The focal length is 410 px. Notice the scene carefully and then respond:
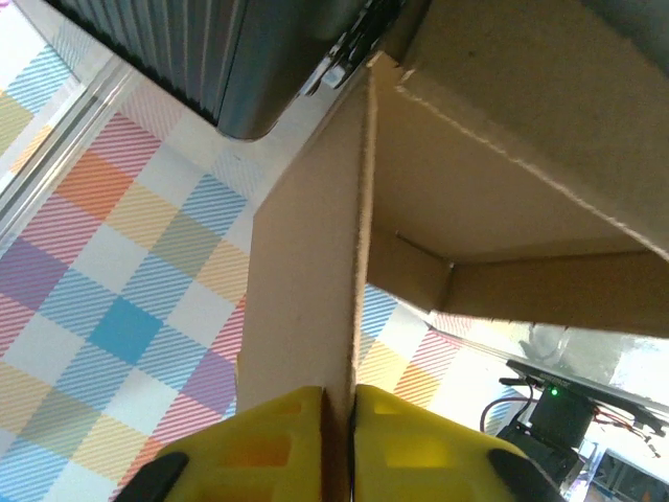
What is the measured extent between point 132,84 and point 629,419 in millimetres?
677

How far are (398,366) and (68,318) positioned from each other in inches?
23.45

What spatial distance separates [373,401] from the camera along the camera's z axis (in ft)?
0.267

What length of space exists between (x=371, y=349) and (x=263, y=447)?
2.461 ft

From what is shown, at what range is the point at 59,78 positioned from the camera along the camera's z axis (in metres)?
0.561

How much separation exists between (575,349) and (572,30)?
369 millimetres

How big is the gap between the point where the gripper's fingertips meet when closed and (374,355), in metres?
0.733

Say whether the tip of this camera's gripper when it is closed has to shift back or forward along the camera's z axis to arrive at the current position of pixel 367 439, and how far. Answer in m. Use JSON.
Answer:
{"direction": "back", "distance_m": 0.026}

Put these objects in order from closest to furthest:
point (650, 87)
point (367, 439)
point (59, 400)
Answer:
point (367, 439)
point (650, 87)
point (59, 400)

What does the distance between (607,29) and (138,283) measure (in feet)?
2.371

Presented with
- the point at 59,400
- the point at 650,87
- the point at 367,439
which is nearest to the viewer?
the point at 367,439

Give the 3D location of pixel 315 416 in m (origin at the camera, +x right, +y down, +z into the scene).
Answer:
(-0.003, 0.030, 0.075)

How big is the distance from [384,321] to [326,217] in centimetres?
72.9

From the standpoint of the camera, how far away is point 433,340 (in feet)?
2.746

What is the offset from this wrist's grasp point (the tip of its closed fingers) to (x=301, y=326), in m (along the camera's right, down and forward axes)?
(-0.009, -0.015, 0.017)

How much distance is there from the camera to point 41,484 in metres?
0.655

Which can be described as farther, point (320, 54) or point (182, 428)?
point (182, 428)

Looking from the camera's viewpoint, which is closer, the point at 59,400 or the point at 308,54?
the point at 308,54

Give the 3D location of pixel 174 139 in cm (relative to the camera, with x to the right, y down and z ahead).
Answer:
(-21.9, -15.9, 57.6)

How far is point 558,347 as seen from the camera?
401 mm

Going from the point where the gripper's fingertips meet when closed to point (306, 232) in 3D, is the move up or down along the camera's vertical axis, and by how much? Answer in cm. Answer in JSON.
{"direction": "up", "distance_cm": 4.1}

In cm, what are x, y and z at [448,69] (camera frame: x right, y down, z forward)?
(2.2, -3.3, 7.4)

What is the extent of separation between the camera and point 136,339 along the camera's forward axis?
2.267 feet

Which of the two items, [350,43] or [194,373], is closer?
[350,43]

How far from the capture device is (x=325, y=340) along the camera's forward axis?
0.090 metres

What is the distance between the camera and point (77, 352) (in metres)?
0.668

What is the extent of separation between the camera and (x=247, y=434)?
0.071m
